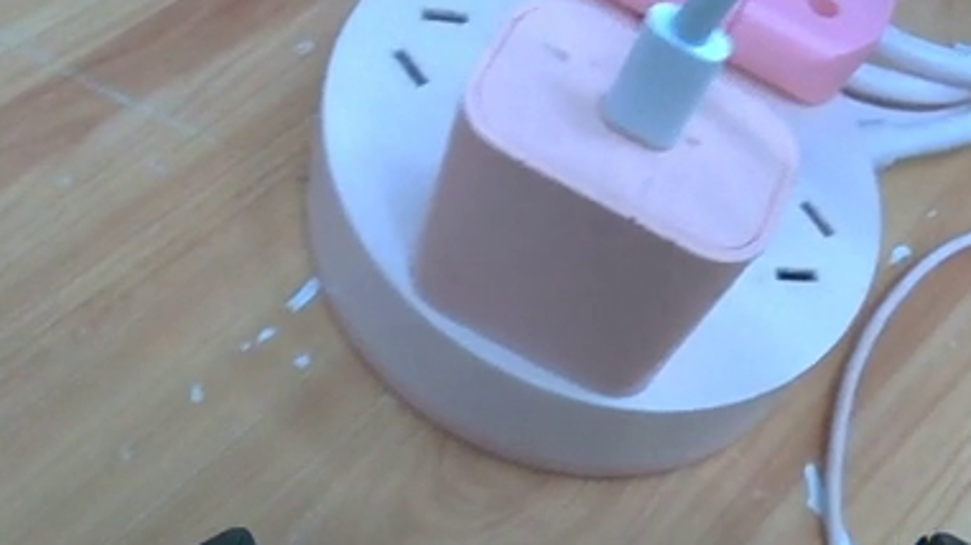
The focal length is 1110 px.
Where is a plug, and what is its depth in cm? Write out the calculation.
Location: (597, 233)
Edges: (454, 121), (736, 279)
Size in pixels = sqrt((736 - 454)^2 + (279 - 121)^2) = 323 px
Real size ≈ 3.9 cm
Depth = focal length * real size / size in pixels = 1110 * 3.9 / 323 = 13.4 cm
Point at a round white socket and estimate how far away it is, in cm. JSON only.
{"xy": [416, 34], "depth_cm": 18.5}
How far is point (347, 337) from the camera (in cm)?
19.1
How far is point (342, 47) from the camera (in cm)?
18.0
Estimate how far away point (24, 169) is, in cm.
18.6
